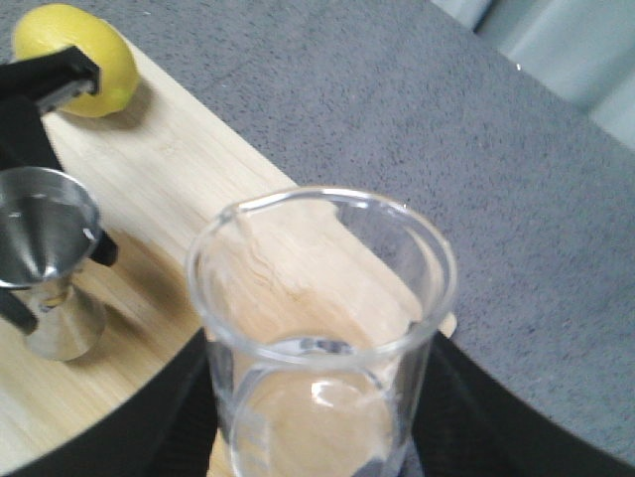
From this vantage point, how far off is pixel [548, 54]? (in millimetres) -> 507 mm
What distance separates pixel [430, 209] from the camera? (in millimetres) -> 414 mm
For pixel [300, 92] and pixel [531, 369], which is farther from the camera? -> pixel [300, 92]
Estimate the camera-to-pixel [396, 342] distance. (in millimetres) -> 110 mm
